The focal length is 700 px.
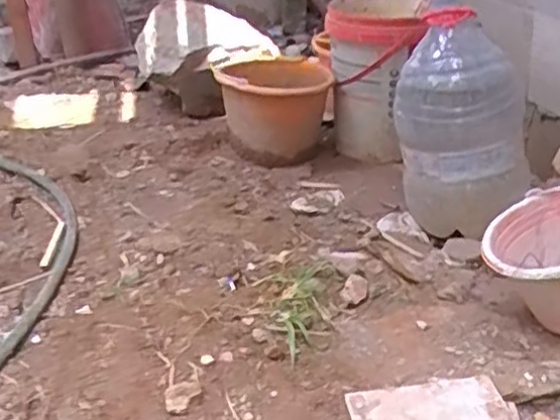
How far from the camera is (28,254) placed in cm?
142.6

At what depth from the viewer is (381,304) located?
120.9 cm

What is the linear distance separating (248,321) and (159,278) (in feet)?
0.746

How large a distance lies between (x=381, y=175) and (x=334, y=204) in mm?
165

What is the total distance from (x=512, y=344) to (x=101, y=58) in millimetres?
1878

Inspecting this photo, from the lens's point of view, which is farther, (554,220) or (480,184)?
(480,184)

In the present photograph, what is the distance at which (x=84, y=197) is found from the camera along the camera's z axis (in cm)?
176.3

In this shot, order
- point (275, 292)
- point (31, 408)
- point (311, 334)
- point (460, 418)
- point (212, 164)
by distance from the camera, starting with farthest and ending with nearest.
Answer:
point (212, 164), point (275, 292), point (311, 334), point (31, 408), point (460, 418)

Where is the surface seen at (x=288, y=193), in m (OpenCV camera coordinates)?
(0.019, -0.039, 1.614)

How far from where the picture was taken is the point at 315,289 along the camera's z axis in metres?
1.265

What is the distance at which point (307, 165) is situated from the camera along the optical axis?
5.750 feet

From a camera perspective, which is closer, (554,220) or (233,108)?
(554,220)

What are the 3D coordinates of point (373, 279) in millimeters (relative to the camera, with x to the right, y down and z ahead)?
(174, 128, 1285)

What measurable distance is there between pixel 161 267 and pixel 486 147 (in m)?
0.653

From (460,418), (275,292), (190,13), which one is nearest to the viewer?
(460,418)

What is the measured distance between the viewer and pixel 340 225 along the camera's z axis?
59.42 inches

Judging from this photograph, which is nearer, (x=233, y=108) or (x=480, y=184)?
(x=480, y=184)

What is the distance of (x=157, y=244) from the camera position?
4.511ft

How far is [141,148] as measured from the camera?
72.34 inches

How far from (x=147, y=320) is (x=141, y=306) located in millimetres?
39

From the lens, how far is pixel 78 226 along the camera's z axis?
150.5 cm

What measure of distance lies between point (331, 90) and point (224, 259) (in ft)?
1.976

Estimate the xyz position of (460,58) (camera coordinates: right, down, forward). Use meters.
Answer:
(0.337, -0.283, 1.294)
